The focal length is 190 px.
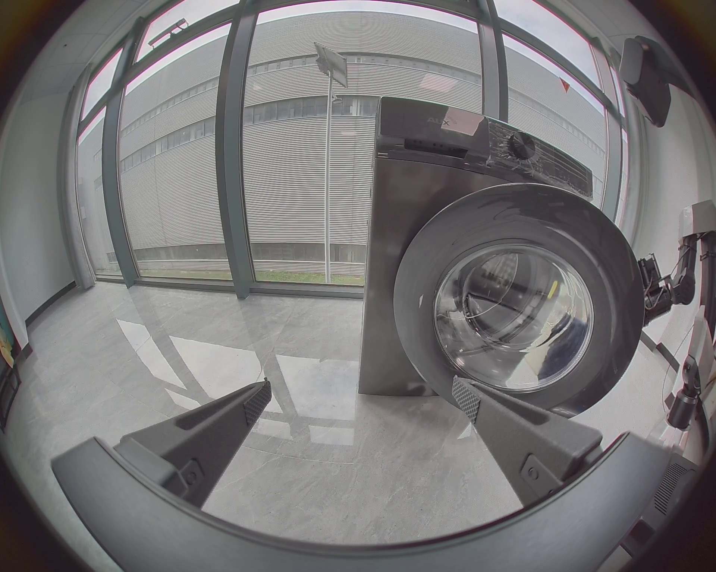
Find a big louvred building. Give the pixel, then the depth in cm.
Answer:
(292, 186), 101.3 cm

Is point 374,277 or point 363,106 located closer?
point 374,277

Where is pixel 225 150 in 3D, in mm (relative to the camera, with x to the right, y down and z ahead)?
(-710, -729, 788)

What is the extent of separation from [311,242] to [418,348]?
928 millimetres

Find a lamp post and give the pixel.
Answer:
[327, 148]

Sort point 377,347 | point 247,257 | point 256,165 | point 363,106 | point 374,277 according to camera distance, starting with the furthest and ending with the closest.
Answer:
point 247,257 → point 256,165 → point 363,106 → point 377,347 → point 374,277

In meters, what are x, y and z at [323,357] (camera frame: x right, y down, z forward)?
(-0.144, 0.311, 0.808)

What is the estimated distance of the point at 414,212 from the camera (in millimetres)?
352

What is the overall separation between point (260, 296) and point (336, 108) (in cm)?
123.3

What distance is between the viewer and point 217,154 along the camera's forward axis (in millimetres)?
789

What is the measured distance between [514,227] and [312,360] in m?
0.82

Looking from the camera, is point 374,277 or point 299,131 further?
point 299,131

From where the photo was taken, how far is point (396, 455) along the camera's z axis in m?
0.46

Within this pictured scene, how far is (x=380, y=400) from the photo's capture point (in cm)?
63.0

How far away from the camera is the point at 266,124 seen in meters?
0.84

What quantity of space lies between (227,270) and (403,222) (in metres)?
1.34

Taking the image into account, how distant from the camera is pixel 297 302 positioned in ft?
3.90

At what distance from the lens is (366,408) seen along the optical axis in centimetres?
60.2

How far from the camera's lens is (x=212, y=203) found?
1.02 meters
